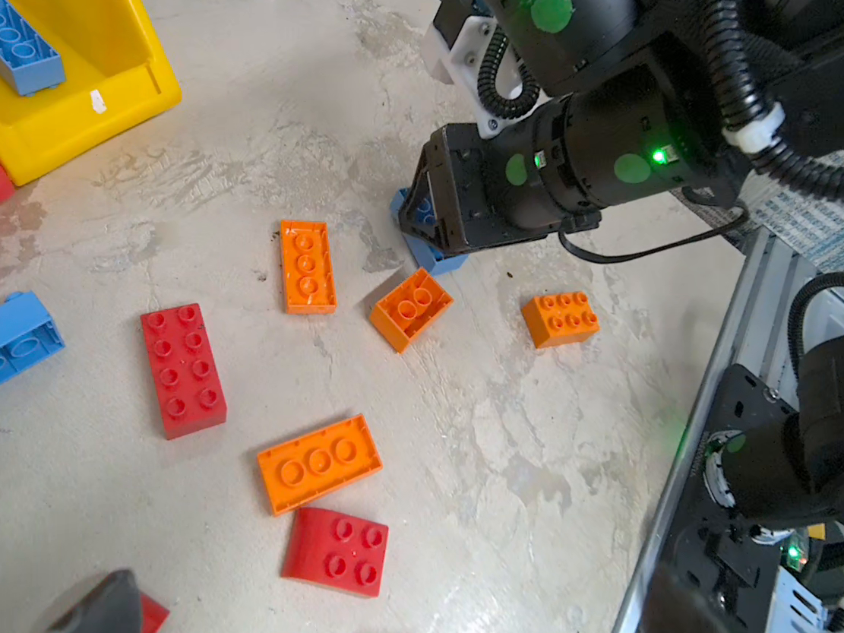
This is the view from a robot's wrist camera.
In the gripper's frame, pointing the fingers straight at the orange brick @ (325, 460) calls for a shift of 0.039 m left and 0.115 m down.
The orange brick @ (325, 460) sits 0.195 m from the gripper's fingertips.
